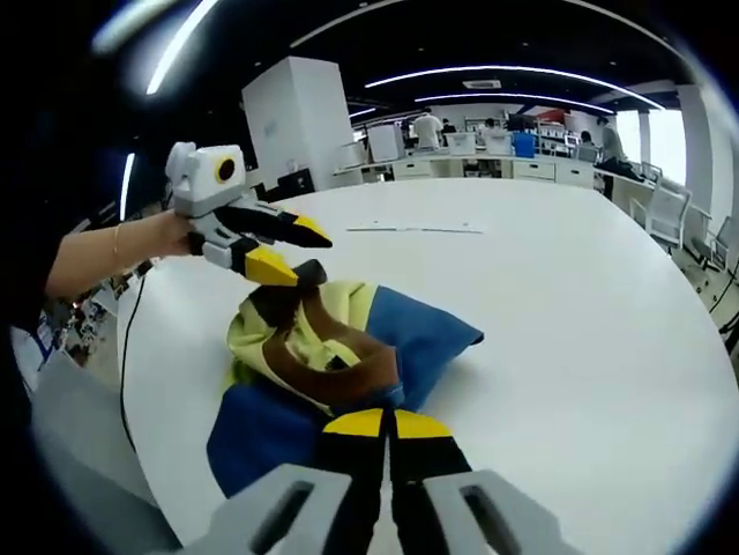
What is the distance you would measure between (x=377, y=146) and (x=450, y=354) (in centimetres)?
252.6

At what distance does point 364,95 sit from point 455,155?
4320 mm

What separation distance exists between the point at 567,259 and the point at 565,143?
5.38 m

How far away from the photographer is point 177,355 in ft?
0.86

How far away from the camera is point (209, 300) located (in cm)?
39.1

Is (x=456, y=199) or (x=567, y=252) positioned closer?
(x=567, y=252)

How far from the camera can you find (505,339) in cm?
19.9

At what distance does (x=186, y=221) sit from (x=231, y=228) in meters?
0.05

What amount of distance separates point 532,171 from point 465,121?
4.63 metres

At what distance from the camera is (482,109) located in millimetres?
4470

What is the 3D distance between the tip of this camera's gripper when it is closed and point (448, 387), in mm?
62

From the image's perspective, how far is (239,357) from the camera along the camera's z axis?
171 millimetres

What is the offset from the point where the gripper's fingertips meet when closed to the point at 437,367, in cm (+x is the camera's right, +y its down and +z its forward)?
(2.3, -1.0, 2.1)

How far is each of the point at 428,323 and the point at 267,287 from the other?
14.8 centimetres

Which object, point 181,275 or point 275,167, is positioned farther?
point 275,167

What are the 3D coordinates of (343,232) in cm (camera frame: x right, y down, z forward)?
(-8.7, -14.0, 51.8)

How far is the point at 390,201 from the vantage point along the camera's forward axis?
2.229ft

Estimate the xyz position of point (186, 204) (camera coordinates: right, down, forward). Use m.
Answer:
(-0.189, -0.089, 0.164)

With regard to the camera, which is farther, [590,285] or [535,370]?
[590,285]

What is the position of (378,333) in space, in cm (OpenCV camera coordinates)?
(-0.4, 2.6, 17.3)

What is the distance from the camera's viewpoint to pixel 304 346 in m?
0.16

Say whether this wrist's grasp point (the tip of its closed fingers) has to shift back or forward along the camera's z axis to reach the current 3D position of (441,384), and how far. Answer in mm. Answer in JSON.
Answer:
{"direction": "forward", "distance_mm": 50}

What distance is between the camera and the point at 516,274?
275 mm

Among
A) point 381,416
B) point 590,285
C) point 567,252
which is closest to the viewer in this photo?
point 381,416

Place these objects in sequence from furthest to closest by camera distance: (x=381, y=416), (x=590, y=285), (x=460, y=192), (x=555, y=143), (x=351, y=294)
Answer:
1. (x=555, y=143)
2. (x=460, y=192)
3. (x=590, y=285)
4. (x=351, y=294)
5. (x=381, y=416)

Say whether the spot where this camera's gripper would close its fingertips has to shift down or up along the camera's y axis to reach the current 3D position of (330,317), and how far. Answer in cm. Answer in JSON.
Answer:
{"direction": "up", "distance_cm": 4.0}

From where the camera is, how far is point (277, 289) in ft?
0.68
